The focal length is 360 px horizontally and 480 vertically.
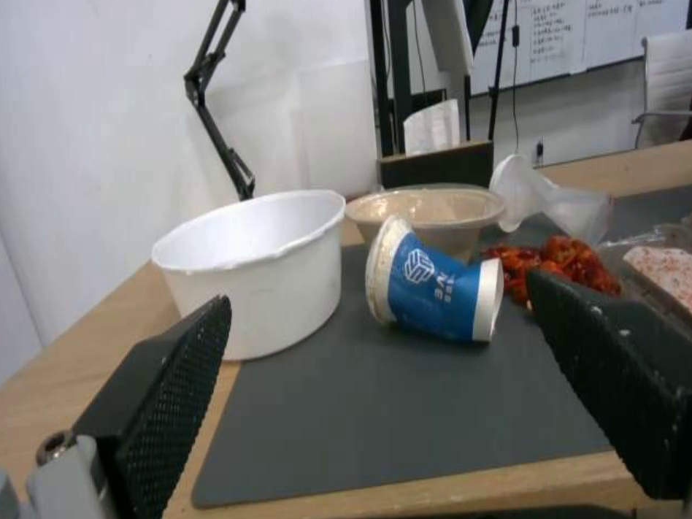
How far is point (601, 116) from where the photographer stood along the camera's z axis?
9.338 feet

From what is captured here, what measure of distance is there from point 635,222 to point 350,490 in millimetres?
502

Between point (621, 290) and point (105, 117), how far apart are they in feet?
3.23

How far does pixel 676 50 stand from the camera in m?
1.83

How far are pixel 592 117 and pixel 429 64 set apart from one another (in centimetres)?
141.2

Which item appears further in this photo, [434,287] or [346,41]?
[346,41]

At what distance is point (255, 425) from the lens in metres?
0.30

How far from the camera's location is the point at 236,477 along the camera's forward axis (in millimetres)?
263

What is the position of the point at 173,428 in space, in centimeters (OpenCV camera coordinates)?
(-4.1, 3.0, 8.3)

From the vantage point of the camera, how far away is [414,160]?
0.71 meters

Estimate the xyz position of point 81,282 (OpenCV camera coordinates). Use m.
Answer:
(-0.699, 0.045, 0.929)

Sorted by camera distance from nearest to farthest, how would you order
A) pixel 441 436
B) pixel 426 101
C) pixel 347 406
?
pixel 441 436 → pixel 347 406 → pixel 426 101

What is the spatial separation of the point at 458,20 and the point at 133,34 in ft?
3.26

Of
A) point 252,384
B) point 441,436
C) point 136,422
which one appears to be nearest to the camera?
point 136,422

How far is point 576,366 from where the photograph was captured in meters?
0.10

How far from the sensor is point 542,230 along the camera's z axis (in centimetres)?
52.2

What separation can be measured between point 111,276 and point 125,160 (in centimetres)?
24.1

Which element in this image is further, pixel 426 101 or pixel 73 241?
pixel 426 101

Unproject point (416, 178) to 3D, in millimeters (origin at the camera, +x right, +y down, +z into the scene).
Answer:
(142, -122, 724)

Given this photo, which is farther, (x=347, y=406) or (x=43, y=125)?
(x=43, y=125)

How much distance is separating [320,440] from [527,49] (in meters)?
2.91

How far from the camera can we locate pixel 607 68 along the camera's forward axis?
269.4 centimetres

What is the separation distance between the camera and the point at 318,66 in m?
0.77
